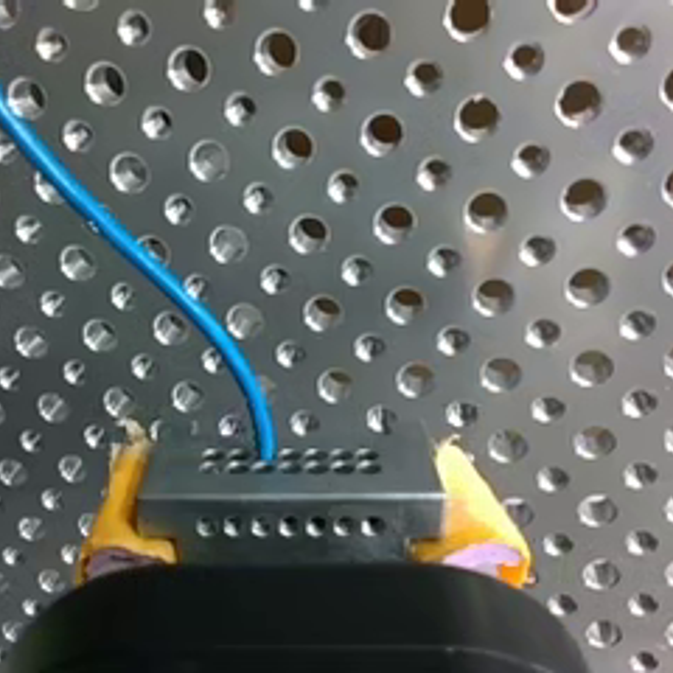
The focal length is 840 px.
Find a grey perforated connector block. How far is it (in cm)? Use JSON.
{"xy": [332, 506], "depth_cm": 11.0}
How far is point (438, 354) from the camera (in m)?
0.203
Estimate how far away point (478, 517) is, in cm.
11.6
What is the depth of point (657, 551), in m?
0.215
